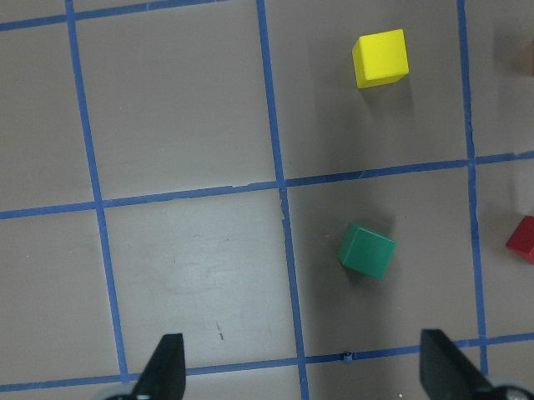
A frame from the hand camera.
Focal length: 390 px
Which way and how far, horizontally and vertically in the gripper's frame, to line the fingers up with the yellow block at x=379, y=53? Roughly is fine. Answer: right 4 inches, up 8 inches
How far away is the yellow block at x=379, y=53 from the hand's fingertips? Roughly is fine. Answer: 15 inches
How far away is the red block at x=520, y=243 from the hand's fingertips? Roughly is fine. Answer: 17 inches
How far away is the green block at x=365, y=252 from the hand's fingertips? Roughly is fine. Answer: 12 inches
